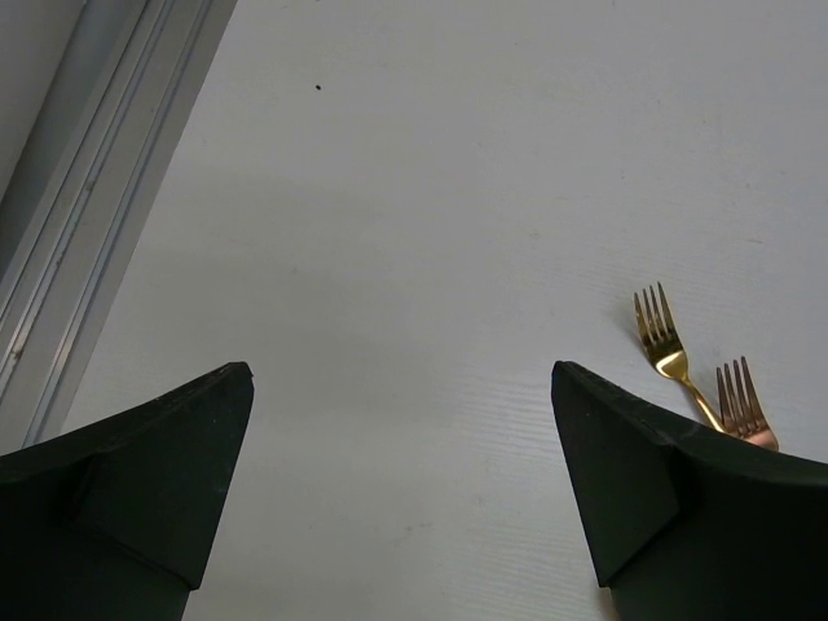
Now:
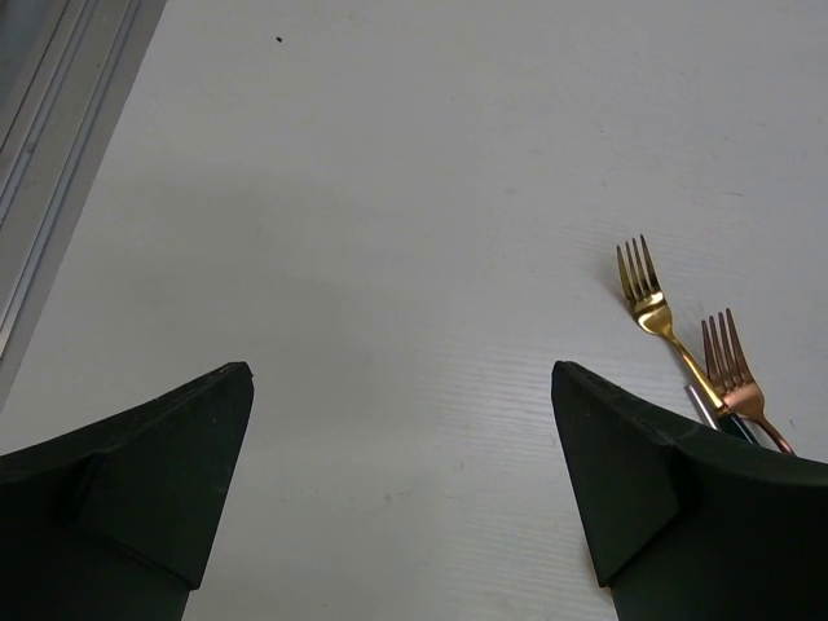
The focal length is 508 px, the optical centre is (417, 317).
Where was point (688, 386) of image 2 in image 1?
hidden
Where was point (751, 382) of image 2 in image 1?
[765, 428]
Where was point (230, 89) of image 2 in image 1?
[272, 134]
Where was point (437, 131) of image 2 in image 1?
[465, 176]
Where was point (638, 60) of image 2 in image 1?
[661, 108]
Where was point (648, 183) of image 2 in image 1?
[668, 229]
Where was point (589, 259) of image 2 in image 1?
[608, 303]
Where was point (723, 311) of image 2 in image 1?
[738, 358]
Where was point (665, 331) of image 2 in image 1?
[682, 378]
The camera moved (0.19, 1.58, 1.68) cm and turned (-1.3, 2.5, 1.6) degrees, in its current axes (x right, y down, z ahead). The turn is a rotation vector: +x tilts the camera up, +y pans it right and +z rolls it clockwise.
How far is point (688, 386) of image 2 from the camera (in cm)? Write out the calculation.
Match in image 1: hidden, so can't triangulate
Depth by eye ≈ 28.2 cm
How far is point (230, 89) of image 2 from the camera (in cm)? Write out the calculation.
Match in image 1: (272, 134)
Lens distortion: small
Without the rotation = (272, 134) rotated by (1.3, -2.5, -1.6) degrees = (241, 123)
Parallax in y = 123 - 89 = 34 px
Pixels from centre = 123 - 317 = -194 px
Depth = (focal length · move down - pixels from centre · move ahead) / parallax = (508 · 1.58 - (-194) · 1.68) / 34 = (802.64 - (-325.92)) / 34 = 1128.56 / 34 = 33.2 cm
